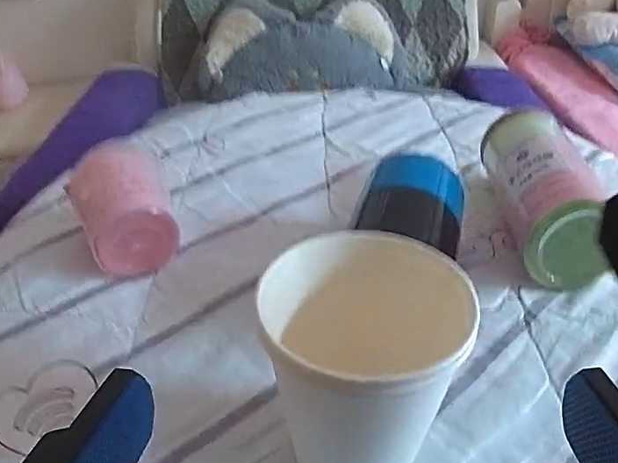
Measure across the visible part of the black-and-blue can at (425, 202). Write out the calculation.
Physical size ~ 5.6 cm
Edges: (367, 185), (462, 213)
Apparent size = sqrt((462 - 367)**2 + (213 - 185)**2) = 99 px
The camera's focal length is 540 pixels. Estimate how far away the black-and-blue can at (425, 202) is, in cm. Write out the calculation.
Distance from the camera = focal length * physical size / apparent size = 540 * 5.6 / 99 = 30.5 cm
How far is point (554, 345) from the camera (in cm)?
27.5
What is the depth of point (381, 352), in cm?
20.4
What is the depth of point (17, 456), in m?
0.199
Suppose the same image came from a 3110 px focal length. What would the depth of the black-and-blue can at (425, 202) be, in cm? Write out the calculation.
Distance from the camera = focal length * physical size / apparent size = 3110 * 5.6 / 99 = 175.9 cm
